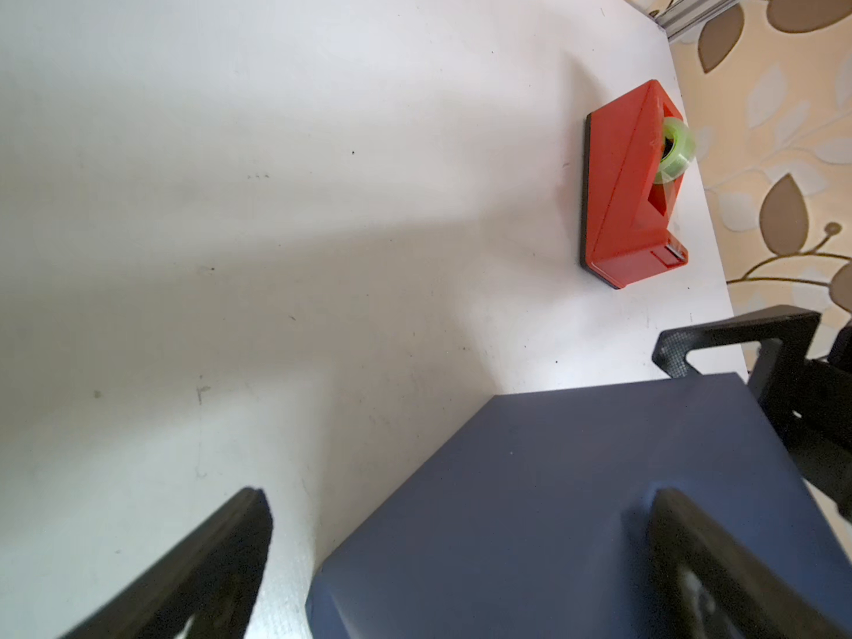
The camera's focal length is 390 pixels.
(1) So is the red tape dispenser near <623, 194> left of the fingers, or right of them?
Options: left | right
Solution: right
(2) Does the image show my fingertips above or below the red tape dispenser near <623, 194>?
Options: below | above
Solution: below
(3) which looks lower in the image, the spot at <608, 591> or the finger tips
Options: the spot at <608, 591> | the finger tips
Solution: the spot at <608, 591>
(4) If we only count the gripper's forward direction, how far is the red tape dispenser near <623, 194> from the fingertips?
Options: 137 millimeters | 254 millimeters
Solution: 254 millimeters
